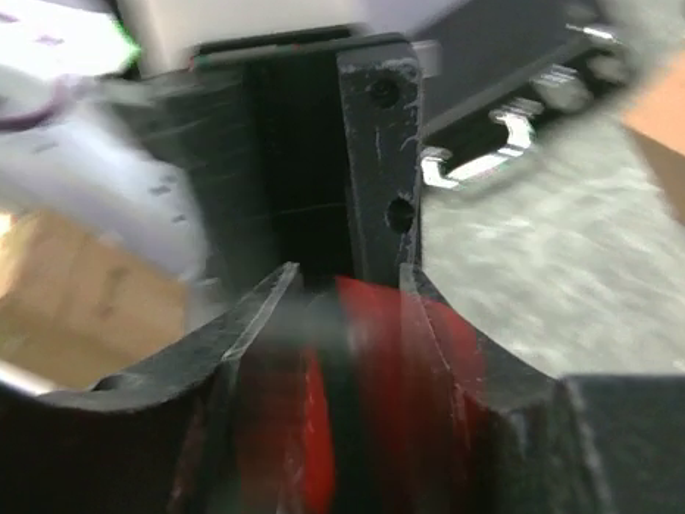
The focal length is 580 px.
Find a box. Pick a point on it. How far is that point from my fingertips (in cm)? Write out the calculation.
Where the fingertips would meet: at (348, 277), depth ≈ 14.9 cm
Box: at (66, 307), depth ≈ 61.9 cm
Ahead = object depth − fingertip depth = 61.9 − 14.9 = 47.0 cm
Right of the fingertips ≈ -32.1 cm
Down from the fingertips ≈ 9.2 cm
Distance = √(ahead² + right² + down²) = √(47.0² + (-32.1)² + 9.2²) = 57.7 cm
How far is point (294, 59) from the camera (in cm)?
14.9
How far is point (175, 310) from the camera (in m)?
0.771
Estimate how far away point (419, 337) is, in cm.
9.7
